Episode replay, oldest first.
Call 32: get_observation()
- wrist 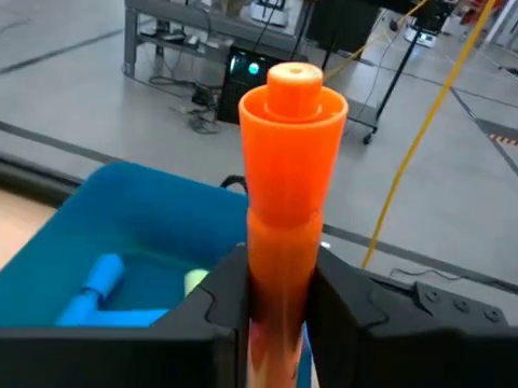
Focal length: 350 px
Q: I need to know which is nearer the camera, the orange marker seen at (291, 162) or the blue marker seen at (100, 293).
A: The orange marker
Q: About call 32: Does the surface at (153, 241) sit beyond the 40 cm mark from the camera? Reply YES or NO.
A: NO
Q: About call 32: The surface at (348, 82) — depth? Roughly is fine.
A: Around 329 cm
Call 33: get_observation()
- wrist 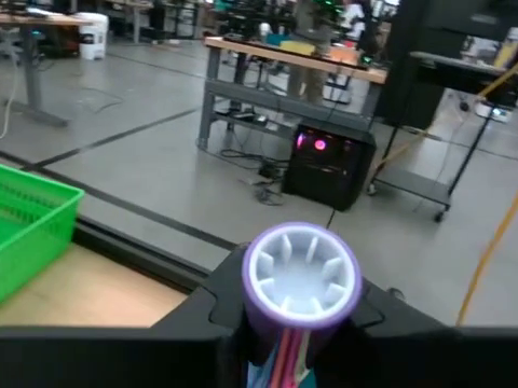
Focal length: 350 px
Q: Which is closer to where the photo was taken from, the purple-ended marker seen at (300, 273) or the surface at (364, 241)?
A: The purple-ended marker seen at (300, 273)
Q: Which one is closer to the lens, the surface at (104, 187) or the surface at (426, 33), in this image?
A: The surface at (104, 187)
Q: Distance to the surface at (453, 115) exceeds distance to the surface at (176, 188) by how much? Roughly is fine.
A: Around 187 cm
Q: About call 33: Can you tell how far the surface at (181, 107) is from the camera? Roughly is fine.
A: Around 359 cm
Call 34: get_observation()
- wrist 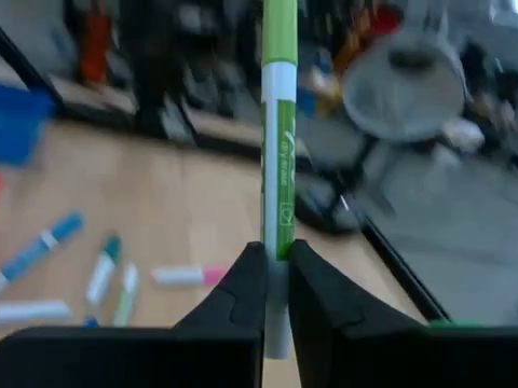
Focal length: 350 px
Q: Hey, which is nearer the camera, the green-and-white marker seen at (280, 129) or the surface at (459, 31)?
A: The green-and-white marker seen at (280, 129)
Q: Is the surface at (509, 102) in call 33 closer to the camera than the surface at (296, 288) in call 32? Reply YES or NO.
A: NO
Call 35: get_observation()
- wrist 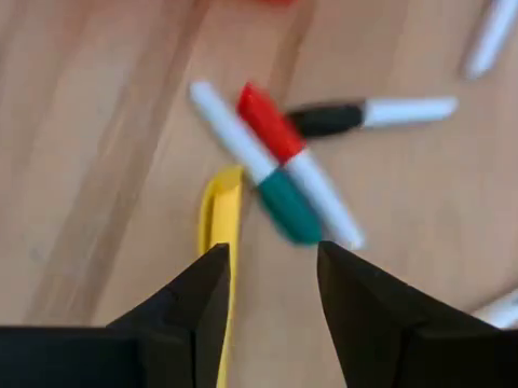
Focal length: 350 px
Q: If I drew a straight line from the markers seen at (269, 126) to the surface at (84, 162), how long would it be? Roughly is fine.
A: Around 8 cm
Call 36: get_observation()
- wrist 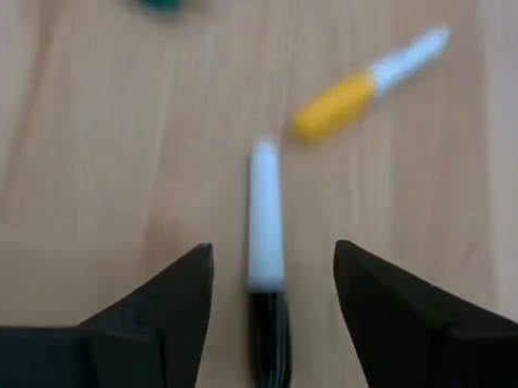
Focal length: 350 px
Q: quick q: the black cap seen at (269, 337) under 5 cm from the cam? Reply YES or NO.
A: NO
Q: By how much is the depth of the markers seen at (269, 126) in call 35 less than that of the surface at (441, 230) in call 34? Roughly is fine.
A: 284 cm
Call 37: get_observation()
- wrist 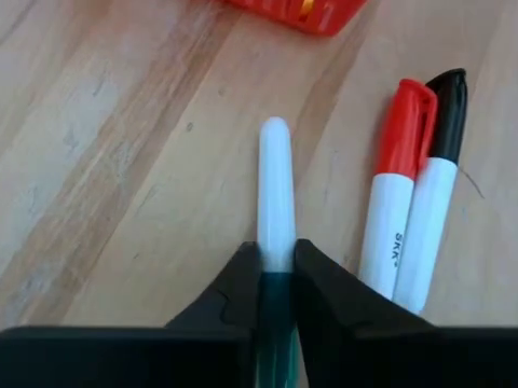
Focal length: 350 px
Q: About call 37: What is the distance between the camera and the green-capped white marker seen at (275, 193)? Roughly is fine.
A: Around 9 cm
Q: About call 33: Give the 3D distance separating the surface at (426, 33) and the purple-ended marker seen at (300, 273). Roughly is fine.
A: Around 267 cm
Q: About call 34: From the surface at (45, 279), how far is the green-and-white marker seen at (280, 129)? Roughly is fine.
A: Around 29 cm
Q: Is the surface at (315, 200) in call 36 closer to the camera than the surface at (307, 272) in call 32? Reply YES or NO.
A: NO
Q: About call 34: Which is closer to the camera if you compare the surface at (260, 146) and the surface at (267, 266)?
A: The surface at (267, 266)
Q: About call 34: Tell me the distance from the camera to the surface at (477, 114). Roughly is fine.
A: Around 528 cm
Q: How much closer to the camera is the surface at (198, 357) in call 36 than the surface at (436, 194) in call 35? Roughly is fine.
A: 10 cm
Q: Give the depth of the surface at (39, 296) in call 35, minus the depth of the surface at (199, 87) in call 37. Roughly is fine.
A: 3 cm
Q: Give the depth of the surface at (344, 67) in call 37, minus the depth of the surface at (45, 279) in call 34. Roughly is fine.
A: -19 cm
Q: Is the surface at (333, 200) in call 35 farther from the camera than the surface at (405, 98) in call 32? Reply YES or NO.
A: NO
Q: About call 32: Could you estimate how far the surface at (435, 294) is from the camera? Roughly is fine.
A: Around 24 cm
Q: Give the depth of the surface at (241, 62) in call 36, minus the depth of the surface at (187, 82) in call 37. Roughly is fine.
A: 5 cm
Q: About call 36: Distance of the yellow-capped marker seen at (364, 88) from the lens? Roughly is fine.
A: Around 15 cm
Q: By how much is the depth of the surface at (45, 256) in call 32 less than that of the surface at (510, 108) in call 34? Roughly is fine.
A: 499 cm
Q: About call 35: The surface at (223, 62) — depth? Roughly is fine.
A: Around 16 cm
